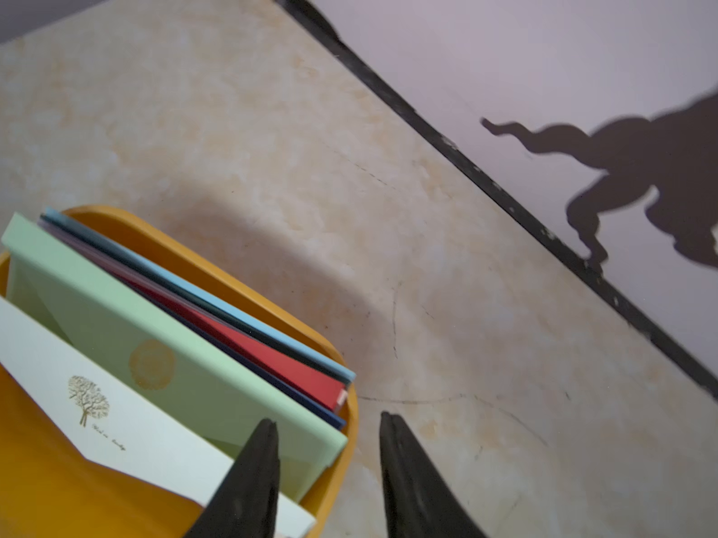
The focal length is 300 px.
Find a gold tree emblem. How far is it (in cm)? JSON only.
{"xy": [91, 401], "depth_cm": 14.6}
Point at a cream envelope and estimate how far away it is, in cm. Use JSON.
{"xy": [118, 429], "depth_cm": 14.6}
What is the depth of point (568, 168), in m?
0.296
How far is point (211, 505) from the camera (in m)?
0.064
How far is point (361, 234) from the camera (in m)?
0.293
